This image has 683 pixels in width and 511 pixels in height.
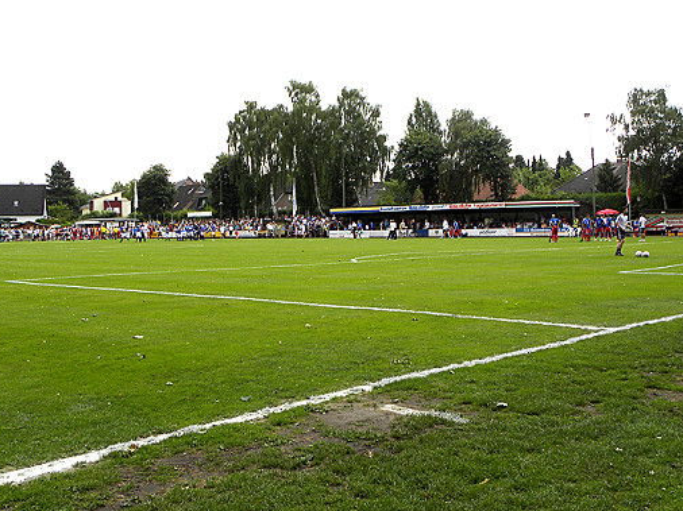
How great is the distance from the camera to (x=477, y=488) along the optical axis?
4.01m

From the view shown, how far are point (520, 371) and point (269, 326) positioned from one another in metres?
4.58

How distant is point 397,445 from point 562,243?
41.1 m

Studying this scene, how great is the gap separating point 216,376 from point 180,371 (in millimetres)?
554

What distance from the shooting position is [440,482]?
4130 mm

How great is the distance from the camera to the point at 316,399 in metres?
6.16

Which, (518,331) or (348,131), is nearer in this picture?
(518,331)

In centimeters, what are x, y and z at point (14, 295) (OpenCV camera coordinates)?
(-781, 97, 1542)

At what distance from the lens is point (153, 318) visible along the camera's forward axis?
11.5 m

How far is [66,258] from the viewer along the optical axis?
32501mm

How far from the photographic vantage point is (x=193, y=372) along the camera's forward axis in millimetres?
7333

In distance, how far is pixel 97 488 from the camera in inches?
163

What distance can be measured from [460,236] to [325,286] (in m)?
48.4

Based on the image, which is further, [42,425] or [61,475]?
[42,425]

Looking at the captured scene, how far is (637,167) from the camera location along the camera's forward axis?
229 ft

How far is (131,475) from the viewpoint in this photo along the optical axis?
4.38 m

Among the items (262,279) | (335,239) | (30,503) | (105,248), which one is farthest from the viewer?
(335,239)

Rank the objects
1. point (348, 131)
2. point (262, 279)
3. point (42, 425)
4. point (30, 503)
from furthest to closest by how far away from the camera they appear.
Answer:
point (348, 131)
point (262, 279)
point (42, 425)
point (30, 503)

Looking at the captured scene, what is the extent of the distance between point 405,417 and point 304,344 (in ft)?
11.4

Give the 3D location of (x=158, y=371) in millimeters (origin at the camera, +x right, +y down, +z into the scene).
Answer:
(-2099, 1332, 7419)

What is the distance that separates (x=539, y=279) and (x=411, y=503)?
14.8 meters

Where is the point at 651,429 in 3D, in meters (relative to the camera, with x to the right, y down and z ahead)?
(2.42, 1.36, 5.05)

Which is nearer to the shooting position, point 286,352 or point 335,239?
point 286,352
